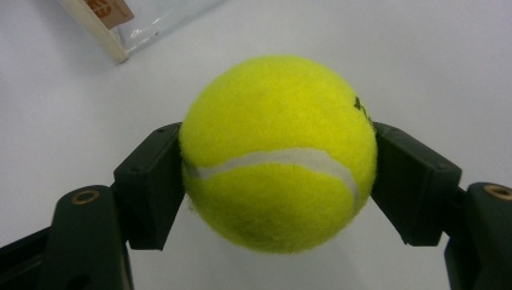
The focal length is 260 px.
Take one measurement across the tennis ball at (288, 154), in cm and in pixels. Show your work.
Actual size ≈ 6.1 cm
Endpoints: (182, 154), (376, 154)
Apparent size = 376 - 182 = 194 px
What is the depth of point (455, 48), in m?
0.174
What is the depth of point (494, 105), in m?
0.168
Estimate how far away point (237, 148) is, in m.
0.070
